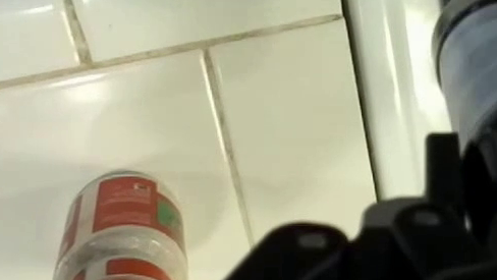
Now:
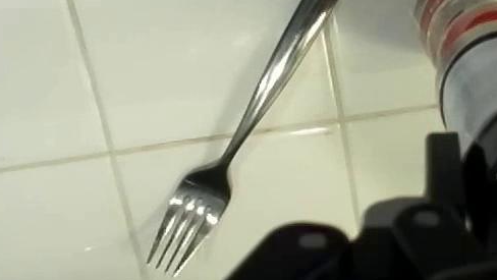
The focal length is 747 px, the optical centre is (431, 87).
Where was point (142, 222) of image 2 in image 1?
out of view
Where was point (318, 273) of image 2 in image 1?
on the gripper
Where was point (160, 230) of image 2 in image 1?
out of view
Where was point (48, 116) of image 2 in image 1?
out of view
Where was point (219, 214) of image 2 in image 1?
out of view
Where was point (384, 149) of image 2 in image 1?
out of view
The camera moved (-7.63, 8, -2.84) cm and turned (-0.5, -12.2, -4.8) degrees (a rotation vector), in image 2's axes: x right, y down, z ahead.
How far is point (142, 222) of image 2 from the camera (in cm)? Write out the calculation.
Match in image 1: out of view, so can't triangulate
Depth by eye ≈ 37.1 cm
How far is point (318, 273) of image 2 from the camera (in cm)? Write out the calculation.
Match in image 1: it moves with the camera, so can't triangulate
Depth by eye ≈ 10.9 cm
